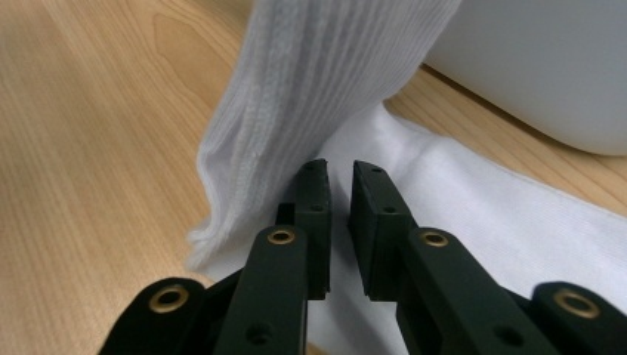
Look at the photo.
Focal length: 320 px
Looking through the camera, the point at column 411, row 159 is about 4.3 inches away.
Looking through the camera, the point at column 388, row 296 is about 3.1 inches away.
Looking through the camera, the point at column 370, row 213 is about 3.0 inches away.
